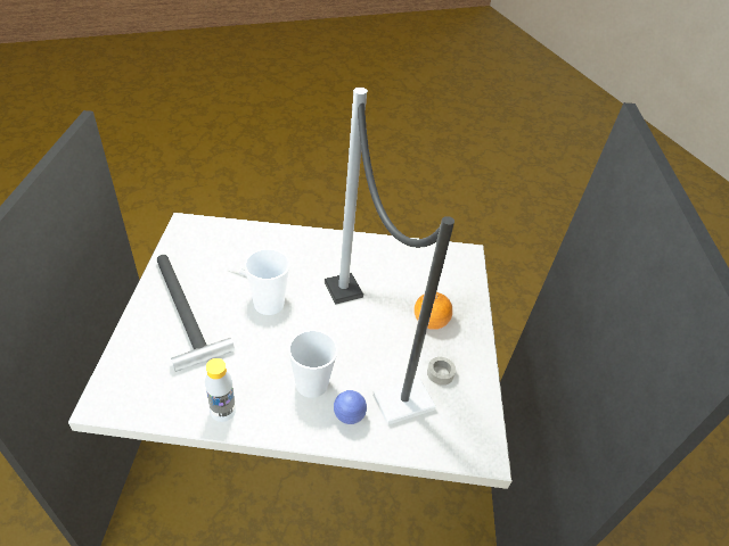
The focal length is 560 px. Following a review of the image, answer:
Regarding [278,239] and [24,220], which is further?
[278,239]

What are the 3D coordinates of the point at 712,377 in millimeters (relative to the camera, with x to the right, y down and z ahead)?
(419, 126, 716)

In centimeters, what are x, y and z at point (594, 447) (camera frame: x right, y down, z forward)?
(39.7, 30.4, 101.1)

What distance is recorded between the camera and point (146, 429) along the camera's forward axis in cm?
88.8

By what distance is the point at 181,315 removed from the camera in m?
1.038

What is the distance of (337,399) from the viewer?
912 mm

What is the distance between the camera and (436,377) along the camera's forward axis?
39.15 inches

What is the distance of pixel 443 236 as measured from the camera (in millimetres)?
699

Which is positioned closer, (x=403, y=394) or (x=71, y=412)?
(x=403, y=394)

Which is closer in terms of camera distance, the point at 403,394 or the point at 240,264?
the point at 403,394

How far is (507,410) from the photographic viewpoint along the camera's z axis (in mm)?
1553

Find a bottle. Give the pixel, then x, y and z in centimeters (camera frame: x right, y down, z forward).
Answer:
[220,390], at (-22.2, 18.1, 85.2)

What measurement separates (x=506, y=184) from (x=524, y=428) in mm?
1563

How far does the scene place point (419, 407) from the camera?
3.120 feet

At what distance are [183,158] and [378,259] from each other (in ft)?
5.829

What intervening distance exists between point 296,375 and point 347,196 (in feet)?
1.045

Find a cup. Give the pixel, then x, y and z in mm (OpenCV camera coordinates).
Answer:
(268, 289), at (-177, 30, 1022)

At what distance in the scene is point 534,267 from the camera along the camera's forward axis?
230.9 cm

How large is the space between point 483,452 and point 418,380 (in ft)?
0.511
